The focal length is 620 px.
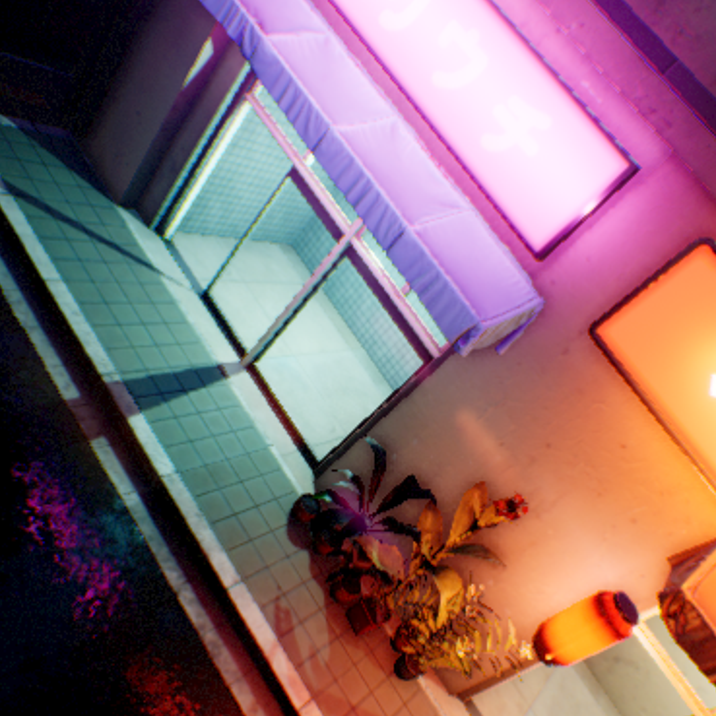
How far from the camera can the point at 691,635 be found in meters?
4.66

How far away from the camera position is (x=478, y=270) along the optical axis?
20.0 ft

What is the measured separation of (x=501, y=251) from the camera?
6243mm

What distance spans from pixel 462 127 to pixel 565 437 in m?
3.20

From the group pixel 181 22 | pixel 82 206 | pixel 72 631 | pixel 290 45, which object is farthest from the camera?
pixel 82 206

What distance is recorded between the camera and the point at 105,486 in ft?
21.0

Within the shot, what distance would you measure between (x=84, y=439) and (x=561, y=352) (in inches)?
196

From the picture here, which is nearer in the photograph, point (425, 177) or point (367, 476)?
point (425, 177)

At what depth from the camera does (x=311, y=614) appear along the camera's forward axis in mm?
6595

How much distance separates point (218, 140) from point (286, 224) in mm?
2768

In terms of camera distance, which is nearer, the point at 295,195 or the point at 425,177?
the point at 425,177

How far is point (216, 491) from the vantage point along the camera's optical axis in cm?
694

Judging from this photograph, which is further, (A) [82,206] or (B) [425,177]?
(A) [82,206]

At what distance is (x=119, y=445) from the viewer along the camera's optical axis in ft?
22.3

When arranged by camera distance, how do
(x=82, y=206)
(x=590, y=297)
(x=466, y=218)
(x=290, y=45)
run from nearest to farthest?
(x=590, y=297)
(x=466, y=218)
(x=290, y=45)
(x=82, y=206)

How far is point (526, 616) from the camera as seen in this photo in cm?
640

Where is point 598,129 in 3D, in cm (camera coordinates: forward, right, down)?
(554, 210, -196)

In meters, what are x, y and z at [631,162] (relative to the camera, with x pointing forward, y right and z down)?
(5.40, 2.34, -1.64)

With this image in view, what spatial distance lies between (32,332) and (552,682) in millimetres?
8140

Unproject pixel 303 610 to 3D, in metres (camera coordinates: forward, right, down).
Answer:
(6.57, -0.59, 2.78)

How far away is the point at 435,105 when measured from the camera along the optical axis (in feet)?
21.1

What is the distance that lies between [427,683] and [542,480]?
2.90 m

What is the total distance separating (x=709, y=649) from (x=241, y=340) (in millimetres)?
6623
